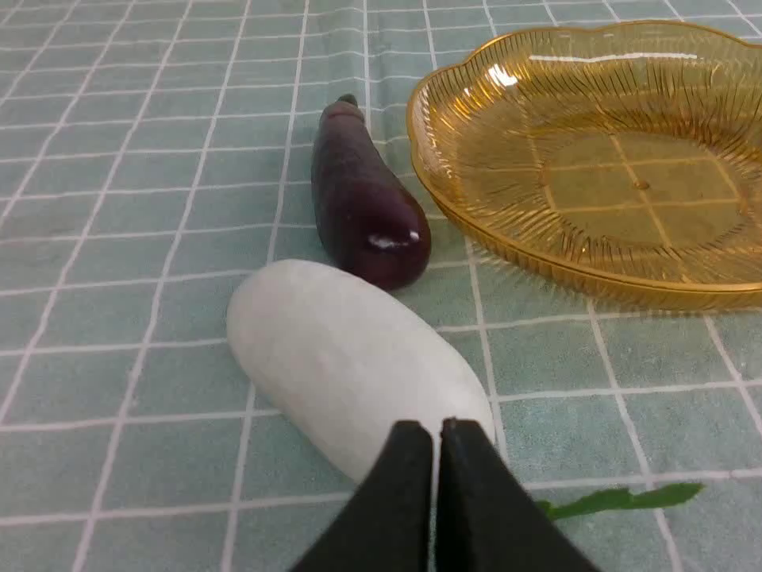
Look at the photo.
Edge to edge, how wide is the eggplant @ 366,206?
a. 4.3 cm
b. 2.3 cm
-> a
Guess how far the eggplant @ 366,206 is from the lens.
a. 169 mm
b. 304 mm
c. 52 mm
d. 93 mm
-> b
